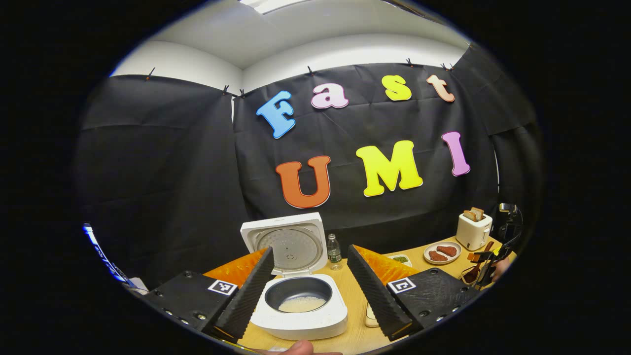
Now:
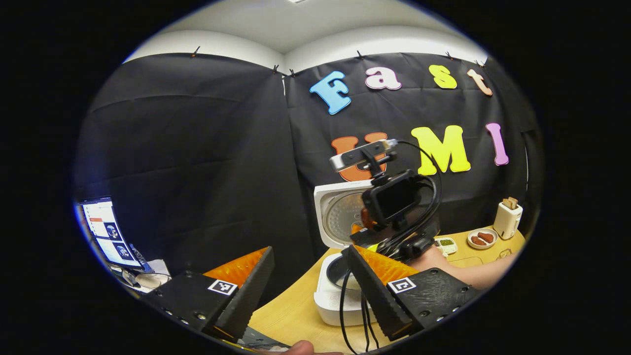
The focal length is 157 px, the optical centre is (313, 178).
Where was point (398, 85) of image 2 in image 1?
[345, 102]
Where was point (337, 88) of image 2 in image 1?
[283, 110]
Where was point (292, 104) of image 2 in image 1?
[239, 128]
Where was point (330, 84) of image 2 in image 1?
[276, 105]
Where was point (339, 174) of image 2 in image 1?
[284, 200]
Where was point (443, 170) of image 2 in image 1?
[392, 189]
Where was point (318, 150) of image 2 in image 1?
[263, 176]
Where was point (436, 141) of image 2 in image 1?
[383, 159]
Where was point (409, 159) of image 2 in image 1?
[354, 181]
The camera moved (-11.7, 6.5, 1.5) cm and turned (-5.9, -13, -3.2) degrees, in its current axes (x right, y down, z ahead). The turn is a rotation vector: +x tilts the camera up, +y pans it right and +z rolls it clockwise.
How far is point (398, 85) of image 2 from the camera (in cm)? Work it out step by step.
Match in image 1: (345, 102)
Lens distortion: too large to triangulate
Estimated depth: about 67.4 cm
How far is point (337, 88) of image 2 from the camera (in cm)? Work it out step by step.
Match in image 1: (283, 110)
Lens distortion: too large to triangulate
Estimated depth: about 84.5 cm
